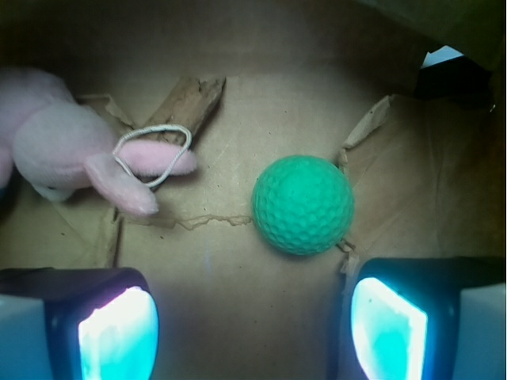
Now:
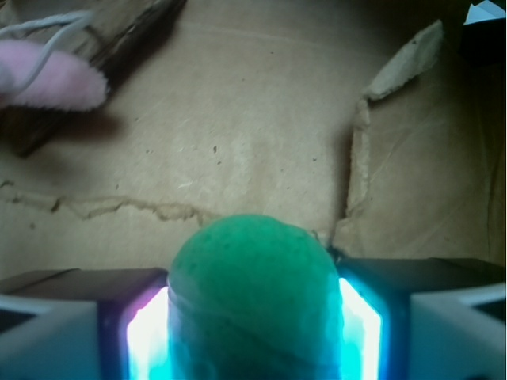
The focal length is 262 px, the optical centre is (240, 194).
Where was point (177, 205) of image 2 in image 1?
[240, 216]
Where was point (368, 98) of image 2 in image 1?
[345, 147]
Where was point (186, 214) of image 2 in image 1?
[246, 221]
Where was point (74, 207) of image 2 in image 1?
[183, 224]
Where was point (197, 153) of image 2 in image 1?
[247, 184]
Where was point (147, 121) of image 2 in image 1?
[215, 168]
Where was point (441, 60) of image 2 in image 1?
[400, 102]
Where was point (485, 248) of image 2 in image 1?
[433, 224]
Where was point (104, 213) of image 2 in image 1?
[200, 225]
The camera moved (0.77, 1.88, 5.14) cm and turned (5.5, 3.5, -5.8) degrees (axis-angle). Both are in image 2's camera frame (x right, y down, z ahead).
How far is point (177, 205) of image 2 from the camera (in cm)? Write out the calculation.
Match in image 1: (240, 216)
Lens distortion: small
With the camera's turn undone = (240, 216) rotated by (-5.5, -3.5, 5.8) degrees = (220, 241)
Disparity in x = 220 − 177 = 43 px
Pixels from centre = 220 − 240 = -20 px
Depth = (focal length × move right − pixels from centre × move ahead) ÷ disparity = (262 × 0.77 − (-20) × 5.14) ÷ 43 = (201.74 − (-102.8)) ÷ 43 = 304.54 ÷ 43 = 7.1 cm
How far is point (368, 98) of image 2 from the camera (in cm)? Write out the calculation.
Match in image 1: (345, 147)
Lens distortion: small
With the camera's turn undone = (345, 147) rotated by (-5.5, -3.5, 5.8) degrees = (329, 183)
Disparity in y = 183 − 98 = 85 px
Pixels from centre = 183 − 194 = -11 px
Depth = (focal length × move down − pixels from centre × move ahead) ÷ disparity = (262 × 1.88 − (-11) × 5.14) ÷ 85 = (492.56 − (-56.54)) ÷ 85 = 549.1 ÷ 85 = 6.5 cm
